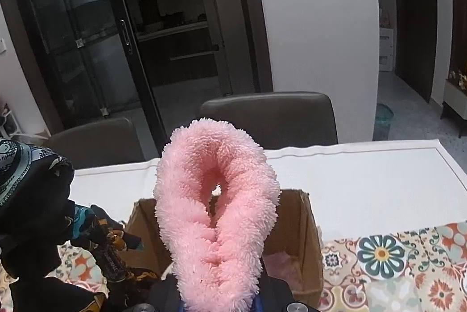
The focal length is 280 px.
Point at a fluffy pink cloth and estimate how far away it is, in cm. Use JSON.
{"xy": [215, 253], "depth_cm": 9.3}
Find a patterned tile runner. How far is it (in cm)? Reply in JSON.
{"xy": [443, 286], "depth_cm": 32.0}
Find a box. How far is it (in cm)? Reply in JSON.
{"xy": [295, 235], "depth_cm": 40.0}
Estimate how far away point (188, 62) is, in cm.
329.0
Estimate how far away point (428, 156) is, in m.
0.563
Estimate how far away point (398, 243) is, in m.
0.410
